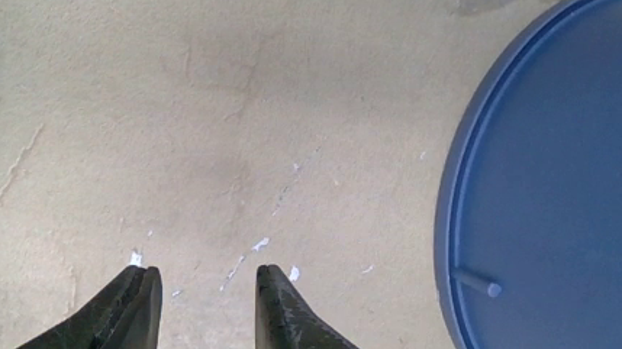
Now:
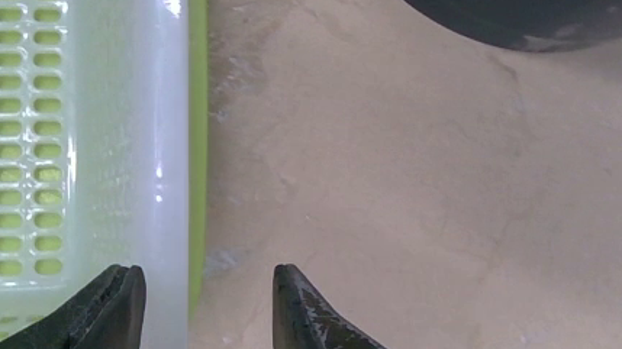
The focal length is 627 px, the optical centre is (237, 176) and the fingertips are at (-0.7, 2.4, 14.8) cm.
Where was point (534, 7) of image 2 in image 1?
out of view
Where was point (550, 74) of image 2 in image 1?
out of view
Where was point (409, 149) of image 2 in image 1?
out of view
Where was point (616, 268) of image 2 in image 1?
[382, 70]
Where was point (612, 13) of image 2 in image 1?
out of view
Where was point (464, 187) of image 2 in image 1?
[205, 13]
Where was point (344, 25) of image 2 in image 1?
out of view
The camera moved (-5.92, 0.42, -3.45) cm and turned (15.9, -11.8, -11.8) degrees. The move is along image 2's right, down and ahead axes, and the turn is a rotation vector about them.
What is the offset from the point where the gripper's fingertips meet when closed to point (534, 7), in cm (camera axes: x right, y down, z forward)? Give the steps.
Same point in image 1: out of view, so can't triangulate
Estimated depth ~ 24.7 cm
Right of the camera = (x - centre x) * depth / focal length = (534 - 237) * 24.7 / 627 = 11.7 cm
Down from the camera = (y - centre y) * depth / focal length = (7 - 176) * 24.7 / 627 = -6.7 cm
Offset = (right, down, depth) - fingertips = (11.7, -6.7, 24.7) - (-0.7, 2.4, 14.8) = (12.4, -9.1, 9.9) cm
Between the fingers? no
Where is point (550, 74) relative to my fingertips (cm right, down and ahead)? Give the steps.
Same point in image 1: out of view, so can't triangulate
Estimated depth ~ 29.5 cm
Right of the camera ~ 14.9 cm
Down from the camera ~ -4.8 cm
Offset = (right, down, depth) - fingertips = (14.9, -4.8, 29.5) - (-0.7, 2.4, 14.8) = (15.6, -7.2, 14.7) cm
Between the fingers? no
